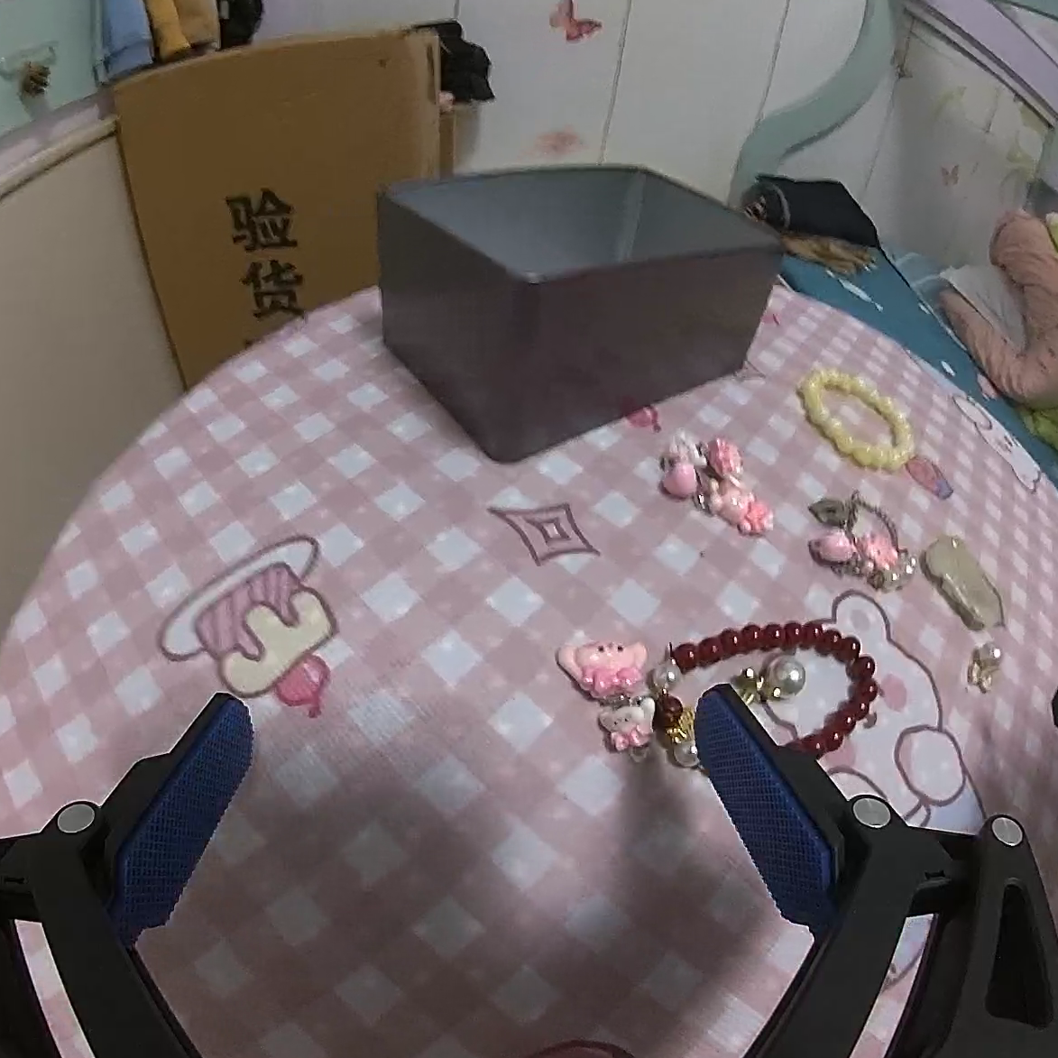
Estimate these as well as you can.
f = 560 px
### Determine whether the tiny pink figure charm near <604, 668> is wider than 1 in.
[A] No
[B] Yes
[A]

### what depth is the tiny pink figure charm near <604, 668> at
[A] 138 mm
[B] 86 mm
[A]

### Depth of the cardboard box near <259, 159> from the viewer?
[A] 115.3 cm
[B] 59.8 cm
[B]

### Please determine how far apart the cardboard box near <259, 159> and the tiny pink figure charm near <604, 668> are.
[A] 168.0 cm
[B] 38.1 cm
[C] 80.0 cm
[C]

